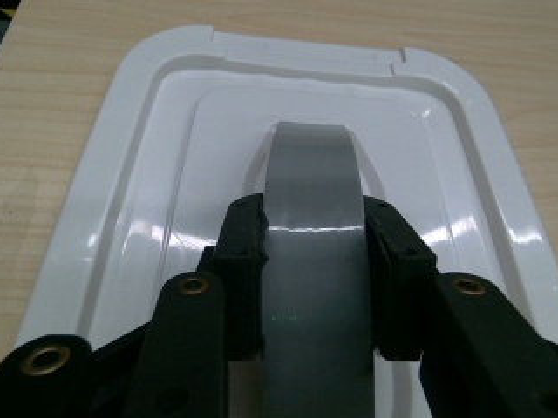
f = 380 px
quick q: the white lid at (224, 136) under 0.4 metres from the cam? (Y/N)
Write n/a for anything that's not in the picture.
Y
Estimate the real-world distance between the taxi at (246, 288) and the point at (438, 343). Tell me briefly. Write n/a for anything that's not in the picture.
n/a
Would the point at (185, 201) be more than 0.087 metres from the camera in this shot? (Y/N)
Y
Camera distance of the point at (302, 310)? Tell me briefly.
The point at (302, 310) sits 0.083 metres from the camera.
